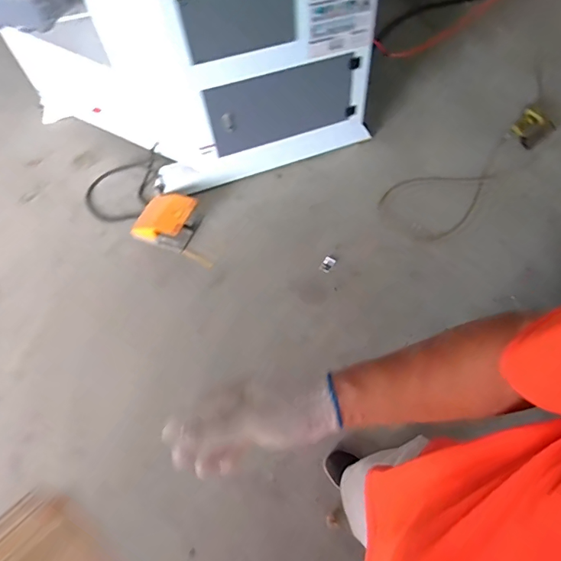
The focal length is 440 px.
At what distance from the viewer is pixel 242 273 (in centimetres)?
170.5

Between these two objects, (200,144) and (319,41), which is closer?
(319,41)

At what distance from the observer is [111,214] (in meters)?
1.907

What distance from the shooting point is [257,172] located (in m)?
1.912

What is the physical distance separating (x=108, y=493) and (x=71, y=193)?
1.295m

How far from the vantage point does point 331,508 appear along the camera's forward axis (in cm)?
129.9

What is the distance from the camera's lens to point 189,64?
4.693 feet

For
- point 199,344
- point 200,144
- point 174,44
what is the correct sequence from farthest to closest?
point 200,144
point 199,344
point 174,44

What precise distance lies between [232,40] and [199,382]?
112.7 centimetres

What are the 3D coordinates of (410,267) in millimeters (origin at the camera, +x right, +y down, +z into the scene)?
(504, -49, 1654)

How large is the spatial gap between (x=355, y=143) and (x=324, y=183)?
0.965 ft

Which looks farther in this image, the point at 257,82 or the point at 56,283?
the point at 56,283

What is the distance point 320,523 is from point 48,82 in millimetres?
1970

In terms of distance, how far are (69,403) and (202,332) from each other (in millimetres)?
441

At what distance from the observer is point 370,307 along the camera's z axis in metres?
1.621

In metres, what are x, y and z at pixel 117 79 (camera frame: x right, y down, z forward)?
(-0.592, -0.740, 1.666)

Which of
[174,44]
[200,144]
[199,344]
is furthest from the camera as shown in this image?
[200,144]

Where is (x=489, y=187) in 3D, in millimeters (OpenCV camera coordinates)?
(947, -420, 1884)

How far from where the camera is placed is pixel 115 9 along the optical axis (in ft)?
4.501

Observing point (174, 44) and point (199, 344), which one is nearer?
point (174, 44)

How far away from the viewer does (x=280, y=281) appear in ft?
5.368

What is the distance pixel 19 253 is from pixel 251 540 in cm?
133.0

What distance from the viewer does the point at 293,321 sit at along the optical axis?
161.0 centimetres
